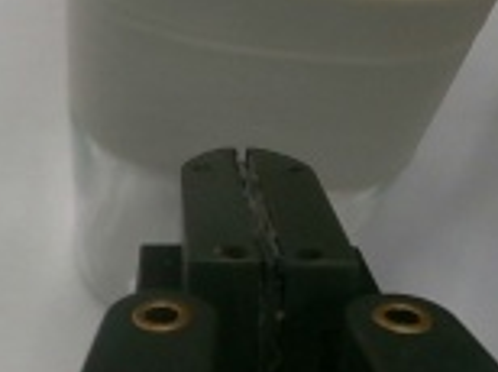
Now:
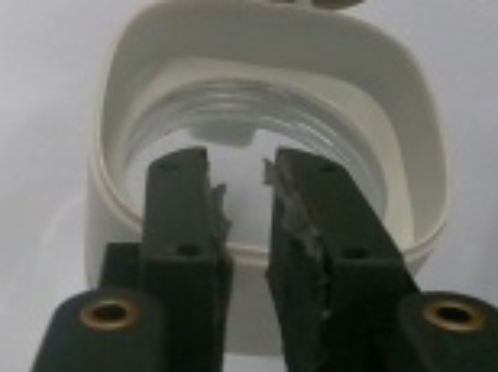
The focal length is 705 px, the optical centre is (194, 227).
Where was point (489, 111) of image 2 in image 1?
out of view
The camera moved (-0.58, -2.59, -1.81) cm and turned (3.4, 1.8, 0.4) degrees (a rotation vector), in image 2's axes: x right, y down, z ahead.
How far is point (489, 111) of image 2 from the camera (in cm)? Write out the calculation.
Match in image 1: out of view, so can't triangulate
Depth ~ 32.0 cm
